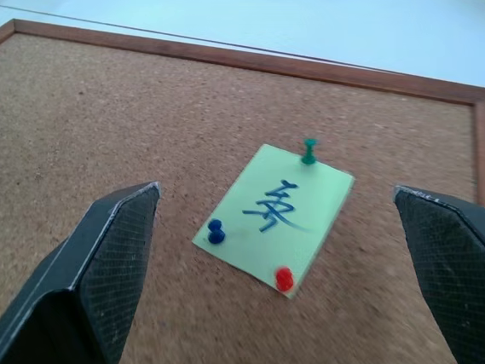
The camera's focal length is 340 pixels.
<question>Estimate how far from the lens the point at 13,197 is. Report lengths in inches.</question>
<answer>7</answer>
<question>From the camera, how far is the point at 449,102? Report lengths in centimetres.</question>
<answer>21</answer>
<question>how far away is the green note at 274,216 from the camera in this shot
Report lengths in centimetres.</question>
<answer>16</answer>
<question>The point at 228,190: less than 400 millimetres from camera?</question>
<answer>yes</answer>
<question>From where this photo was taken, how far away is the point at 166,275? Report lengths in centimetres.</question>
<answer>15</answer>
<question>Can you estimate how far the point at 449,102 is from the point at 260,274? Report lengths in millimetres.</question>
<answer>163</answer>
